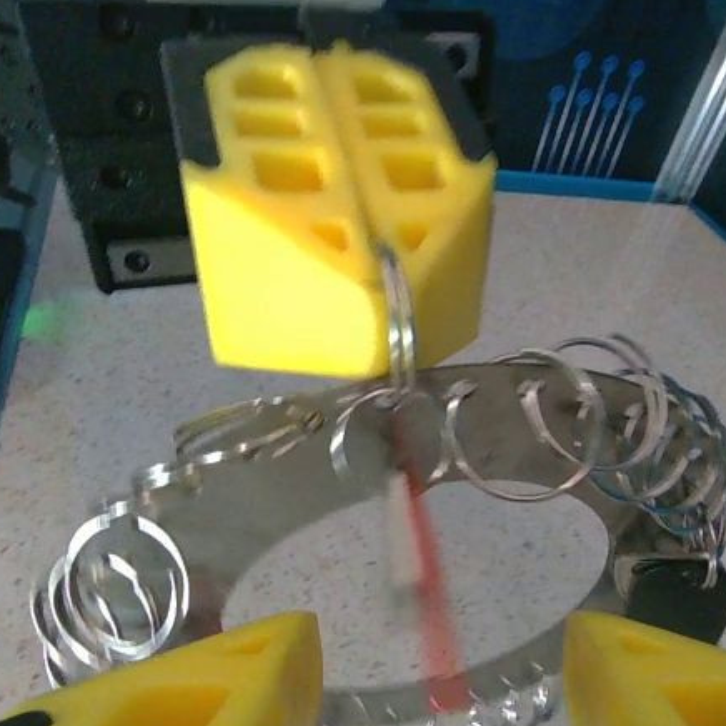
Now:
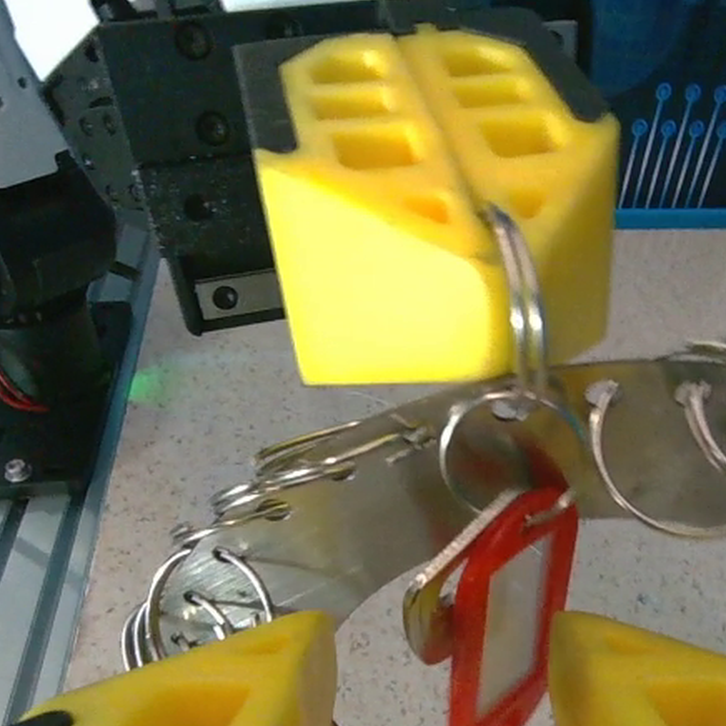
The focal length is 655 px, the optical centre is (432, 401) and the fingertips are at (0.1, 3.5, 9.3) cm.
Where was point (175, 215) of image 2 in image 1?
[91, 183]
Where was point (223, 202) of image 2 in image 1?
[140, 174]
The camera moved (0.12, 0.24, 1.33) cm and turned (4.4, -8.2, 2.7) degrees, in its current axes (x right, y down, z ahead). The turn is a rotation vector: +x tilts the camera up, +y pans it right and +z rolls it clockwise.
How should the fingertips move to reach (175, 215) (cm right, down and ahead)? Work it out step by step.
Same point in image 1: (91, 183)
Lens distortion: too large to triangulate
Depth by eye: about 13.5 cm
Right of the camera = (x - centre x) * depth / focal length = (175 - 432) * 13.5 / 655 = -5.3 cm
Down from the camera = (y - centre y) * depth / focal length = (215 - 401) * 13.5 / 655 = -3.8 cm
Offset = (right, down, depth) - fingertips = (-5.3, -3.8, 13.5) - (0.1, 3.5, 9.3) = (-5.4, -7.3, 4.2) cm
Would the fingertips close on that exact spot? no
